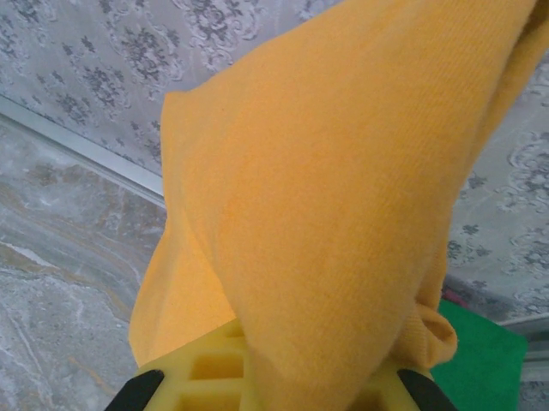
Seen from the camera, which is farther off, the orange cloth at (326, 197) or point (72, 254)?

point (72, 254)

